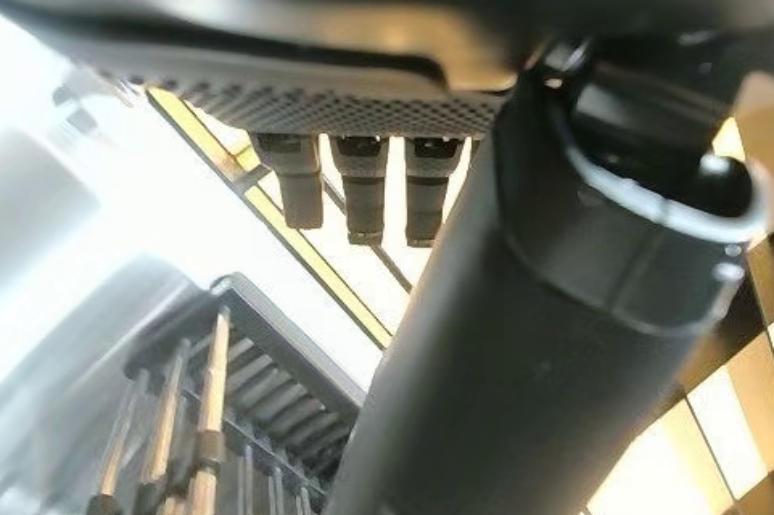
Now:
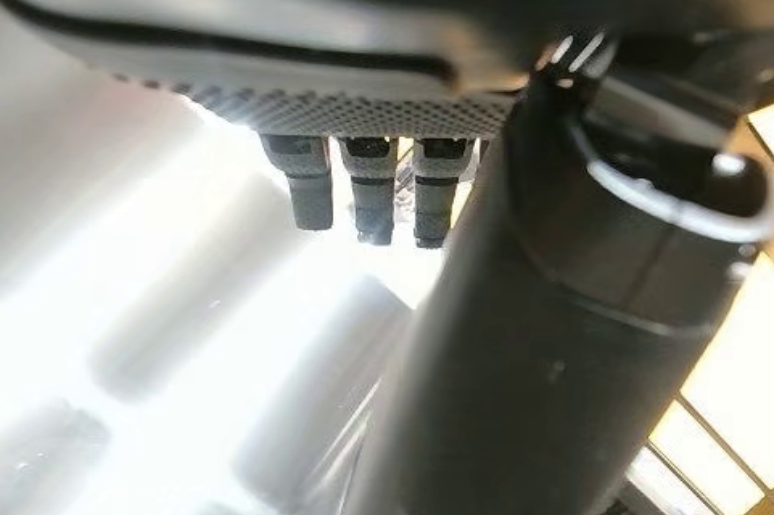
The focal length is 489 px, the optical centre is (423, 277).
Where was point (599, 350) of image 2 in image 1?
on the gripper
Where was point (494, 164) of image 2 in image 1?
on the gripper
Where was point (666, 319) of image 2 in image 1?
on the gripper
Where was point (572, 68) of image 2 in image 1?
on the gripper
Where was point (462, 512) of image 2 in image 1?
on the gripper
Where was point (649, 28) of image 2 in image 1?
on the gripper
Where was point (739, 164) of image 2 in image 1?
on the gripper
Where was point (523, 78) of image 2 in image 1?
on the gripper
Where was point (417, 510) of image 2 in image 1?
on the gripper
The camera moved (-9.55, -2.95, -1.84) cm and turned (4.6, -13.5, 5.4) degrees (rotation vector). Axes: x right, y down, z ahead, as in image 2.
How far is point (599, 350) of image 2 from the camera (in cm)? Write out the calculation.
Same point in image 1: it moves with the camera, so can't triangulate
Depth ≈ 5.3 cm
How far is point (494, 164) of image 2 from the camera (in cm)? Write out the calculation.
Same point in image 1: it moves with the camera, so can't triangulate
Depth ≈ 5.6 cm
